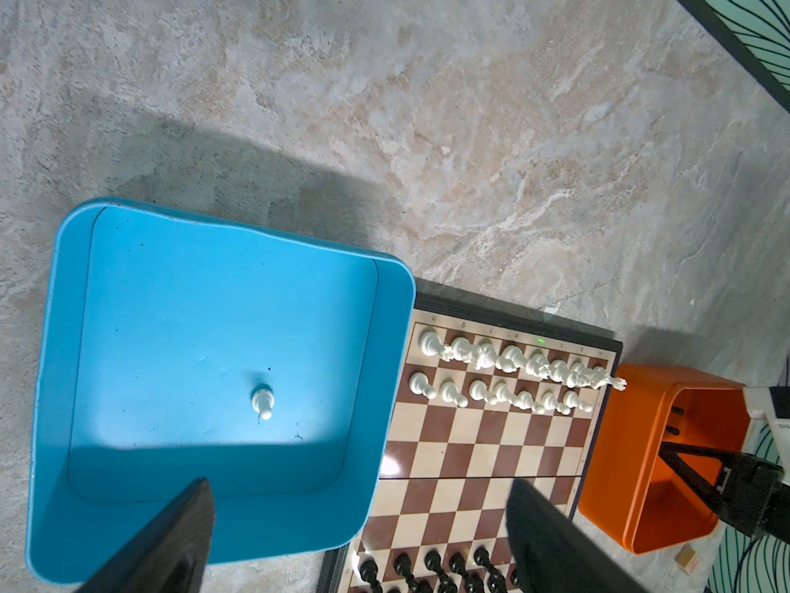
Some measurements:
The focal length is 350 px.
- my fingertips and the board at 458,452, less than 10 centimeters apart?
Options: Yes | No
- No
- On which side, left or right, of the fingers is the white pawn at 420,387?
Options: right | left
- right
- Given the gripper's current pointing direction, how far ahead of the fingertips is the orange tray at 640,503?
Options: 10.2 centimeters | 17.3 centimeters
- 17.3 centimeters
- In this wrist-cam shot, is the orange tray at 640,503 on the left or the right side of the fingers?
Options: right | left
- right
- How far should I advance the hand so its fingertips are level with the blue tray at 196,308?
Options: 9.7 centimeters | 14.0 centimeters | 6.7 centimeters | 4.7 centimeters
- 14.0 centimeters
- So is the blue tray at 196,308 left of the fingers, or right of them?
Options: left | right
- left
- how far is the white pawn at 420,387 in front of gripper along the direction its pointing
Options: 31.9 centimeters | 15.5 centimeters
- 15.5 centimeters
- The orange tray at 640,503: how far above or below the gripper axis, as the wrist camera sees it?
Options: 26.1 centimeters up | 26.1 centimeters down
- 26.1 centimeters down
